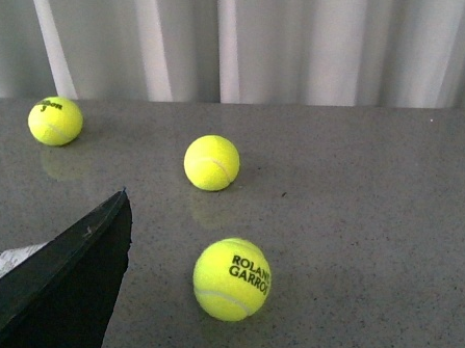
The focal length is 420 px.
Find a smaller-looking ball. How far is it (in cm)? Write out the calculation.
Location: (56, 117)
Endpoints: (55, 97), (55, 145)
Apparent span = 145 - 97 = 48 px
Real span: about 6.8 cm
Distance = focal length * real span / apparent span = 420 * 6.8 / 48 = 59.5 cm
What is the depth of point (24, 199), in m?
0.495
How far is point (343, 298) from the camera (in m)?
0.391
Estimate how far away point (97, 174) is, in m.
0.540
